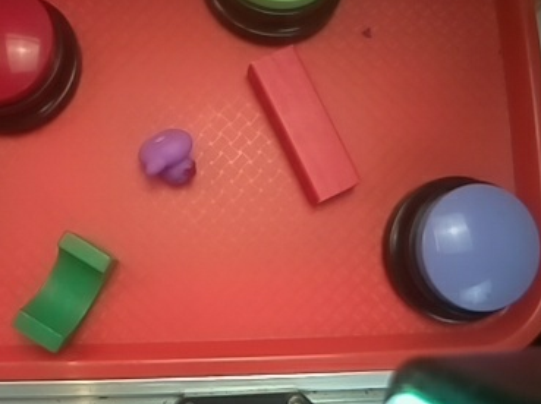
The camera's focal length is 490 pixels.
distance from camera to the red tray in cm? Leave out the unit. 29.0
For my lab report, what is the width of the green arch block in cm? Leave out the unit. 2.9
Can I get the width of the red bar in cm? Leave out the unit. 3.1
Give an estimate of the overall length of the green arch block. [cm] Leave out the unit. 6.3
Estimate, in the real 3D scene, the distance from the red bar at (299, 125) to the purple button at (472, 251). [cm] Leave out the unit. 11.9
